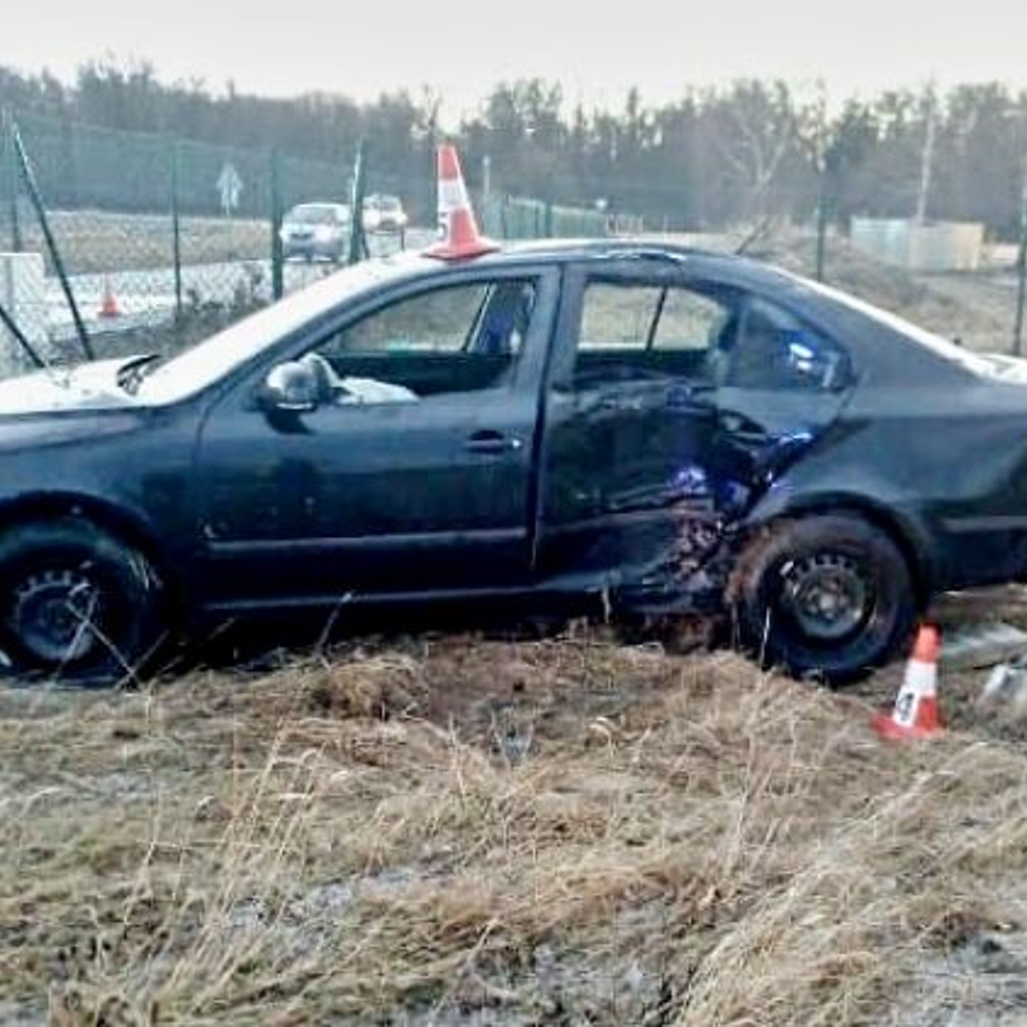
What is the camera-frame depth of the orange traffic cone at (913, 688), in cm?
426.6
